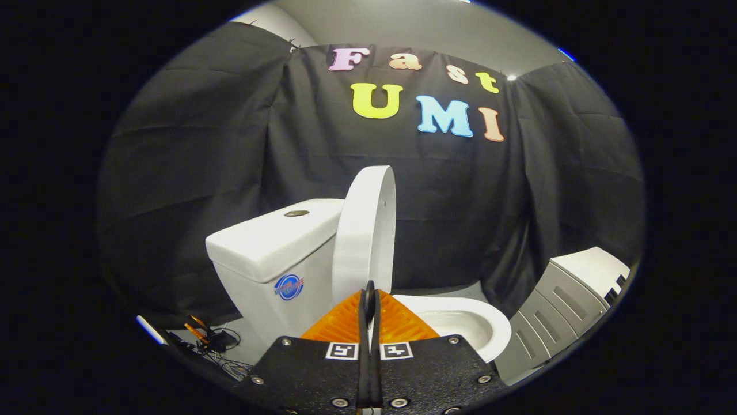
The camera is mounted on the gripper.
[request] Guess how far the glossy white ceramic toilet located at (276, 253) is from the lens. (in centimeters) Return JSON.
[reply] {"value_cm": 18.4}
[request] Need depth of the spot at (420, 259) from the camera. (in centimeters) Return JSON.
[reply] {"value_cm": 109.4}
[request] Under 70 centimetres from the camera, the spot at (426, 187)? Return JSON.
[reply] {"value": false}
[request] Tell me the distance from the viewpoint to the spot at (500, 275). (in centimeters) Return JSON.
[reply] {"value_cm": 106.4}
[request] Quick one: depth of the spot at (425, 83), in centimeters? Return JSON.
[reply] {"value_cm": 87.0}
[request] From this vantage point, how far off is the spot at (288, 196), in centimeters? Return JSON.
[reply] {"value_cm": 92.0}
